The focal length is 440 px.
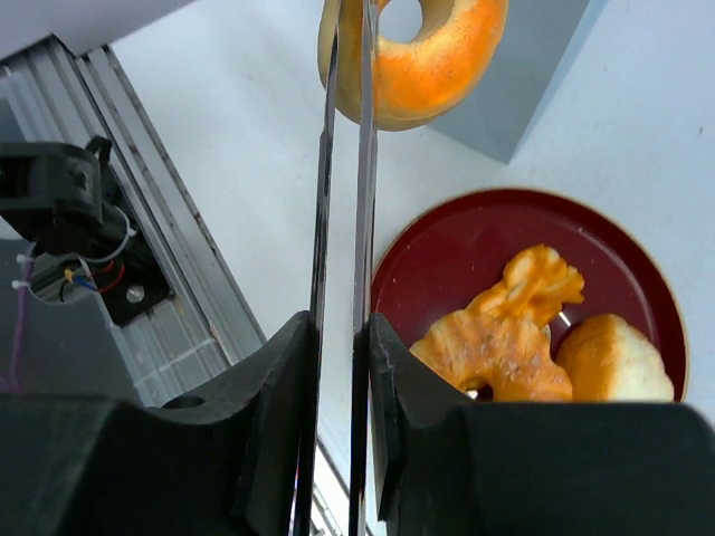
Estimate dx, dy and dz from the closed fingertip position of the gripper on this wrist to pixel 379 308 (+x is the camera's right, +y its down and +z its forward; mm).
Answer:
(28, 18, 300)

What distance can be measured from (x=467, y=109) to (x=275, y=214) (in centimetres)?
23.3

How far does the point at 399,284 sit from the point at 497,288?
0.098 meters

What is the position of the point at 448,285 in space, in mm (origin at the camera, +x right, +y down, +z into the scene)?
(94, 11, 453)

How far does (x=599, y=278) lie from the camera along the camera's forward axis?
0.444 m

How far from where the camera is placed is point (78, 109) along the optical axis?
55.6 centimetres

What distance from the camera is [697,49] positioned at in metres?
0.513

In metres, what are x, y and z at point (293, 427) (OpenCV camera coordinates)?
(-0.017, 0.039, 0.112)

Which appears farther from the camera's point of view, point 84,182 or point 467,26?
point 84,182

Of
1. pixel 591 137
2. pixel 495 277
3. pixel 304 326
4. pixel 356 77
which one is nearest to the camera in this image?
pixel 304 326

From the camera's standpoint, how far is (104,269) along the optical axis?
1.542 feet

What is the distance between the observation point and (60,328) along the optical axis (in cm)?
47.3

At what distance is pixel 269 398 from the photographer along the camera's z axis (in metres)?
0.082

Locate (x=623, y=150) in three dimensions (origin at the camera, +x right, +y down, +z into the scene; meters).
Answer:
(0.298, -0.139, 0.485)

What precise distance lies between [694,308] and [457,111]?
31.1cm

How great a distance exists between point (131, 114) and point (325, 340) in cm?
38.9

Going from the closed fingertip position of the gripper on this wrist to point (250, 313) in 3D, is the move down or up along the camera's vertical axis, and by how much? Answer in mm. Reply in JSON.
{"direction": "down", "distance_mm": 25}

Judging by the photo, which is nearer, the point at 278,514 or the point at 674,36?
the point at 278,514

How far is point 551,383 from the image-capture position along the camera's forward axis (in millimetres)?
355

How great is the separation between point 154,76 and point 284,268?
31.9 cm

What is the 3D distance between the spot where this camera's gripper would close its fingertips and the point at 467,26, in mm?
134

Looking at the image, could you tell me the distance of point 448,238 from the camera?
0.466 m

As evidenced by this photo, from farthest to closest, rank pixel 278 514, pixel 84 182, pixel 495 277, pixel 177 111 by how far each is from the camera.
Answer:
1. pixel 177 111
2. pixel 495 277
3. pixel 84 182
4. pixel 278 514

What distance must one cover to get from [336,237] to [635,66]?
40.9 centimetres

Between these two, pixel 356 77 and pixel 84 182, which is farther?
pixel 84 182

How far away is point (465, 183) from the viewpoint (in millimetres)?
486

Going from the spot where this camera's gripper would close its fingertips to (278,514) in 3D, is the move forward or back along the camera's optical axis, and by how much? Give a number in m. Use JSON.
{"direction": "back", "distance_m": 0.055}
